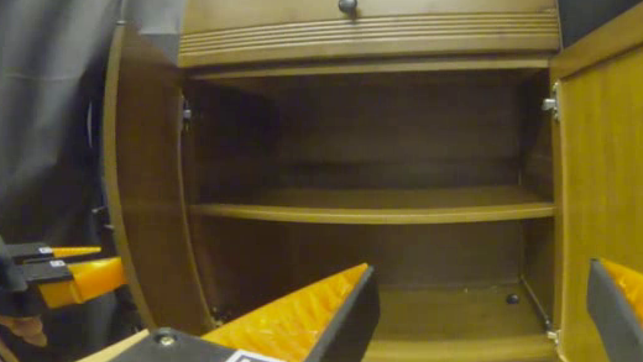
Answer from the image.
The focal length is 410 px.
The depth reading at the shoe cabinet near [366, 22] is 481 millimetres.
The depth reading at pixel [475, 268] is 850 millimetres.
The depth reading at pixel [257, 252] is 787 millimetres.
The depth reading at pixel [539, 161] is 572 millimetres.
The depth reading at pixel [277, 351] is 110 millimetres.
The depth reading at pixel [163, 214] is 532 millimetres.
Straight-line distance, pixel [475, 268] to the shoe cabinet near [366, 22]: 662 millimetres.
